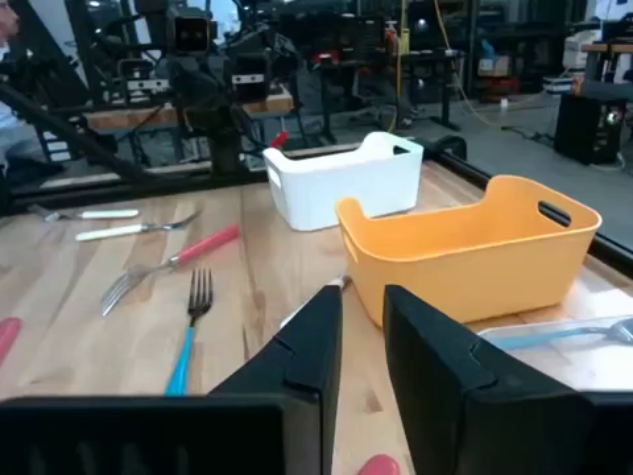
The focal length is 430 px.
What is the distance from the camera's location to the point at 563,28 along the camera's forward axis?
510.5 cm

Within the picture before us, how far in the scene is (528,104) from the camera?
5.14 m

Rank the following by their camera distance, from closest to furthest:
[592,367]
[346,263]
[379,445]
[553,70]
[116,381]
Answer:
[379,445] → [592,367] → [116,381] → [346,263] → [553,70]

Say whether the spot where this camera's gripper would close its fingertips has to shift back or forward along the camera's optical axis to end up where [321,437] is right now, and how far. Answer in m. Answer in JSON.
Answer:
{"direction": "back", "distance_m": 0.052}

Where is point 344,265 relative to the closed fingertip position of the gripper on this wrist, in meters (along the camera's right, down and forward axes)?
(0.016, 0.012, 0.348)

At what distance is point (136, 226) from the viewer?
597mm

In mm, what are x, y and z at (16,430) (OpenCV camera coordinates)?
(-24, 15, 34)

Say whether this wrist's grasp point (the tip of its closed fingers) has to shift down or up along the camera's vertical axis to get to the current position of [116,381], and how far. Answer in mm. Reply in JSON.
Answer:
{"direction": "down", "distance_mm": 90}

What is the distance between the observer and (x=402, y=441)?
0.843 ft

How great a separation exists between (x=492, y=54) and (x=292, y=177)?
18.314 feet

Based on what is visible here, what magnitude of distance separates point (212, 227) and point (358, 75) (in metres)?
4.48

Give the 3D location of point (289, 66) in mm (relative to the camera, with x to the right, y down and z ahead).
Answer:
(-54, -346, 870)

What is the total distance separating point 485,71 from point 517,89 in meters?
0.50

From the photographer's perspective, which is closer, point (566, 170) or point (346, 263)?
point (346, 263)

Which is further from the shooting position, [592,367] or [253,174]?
[253,174]

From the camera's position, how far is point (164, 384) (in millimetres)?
318

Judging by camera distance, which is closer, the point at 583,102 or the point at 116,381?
the point at 116,381

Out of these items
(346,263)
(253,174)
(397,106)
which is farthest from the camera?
(397,106)

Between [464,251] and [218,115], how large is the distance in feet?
1.64

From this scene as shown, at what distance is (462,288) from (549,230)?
136 millimetres

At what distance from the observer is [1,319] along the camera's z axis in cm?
41.6

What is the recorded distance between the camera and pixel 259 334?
1.193 feet

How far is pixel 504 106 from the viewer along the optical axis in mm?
5125

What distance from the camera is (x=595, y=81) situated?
10.907 feet

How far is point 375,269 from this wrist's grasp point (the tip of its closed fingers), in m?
0.21

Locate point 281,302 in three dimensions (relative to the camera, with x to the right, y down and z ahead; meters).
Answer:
(-0.032, 0.061, 0.404)

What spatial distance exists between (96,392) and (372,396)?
0.20m
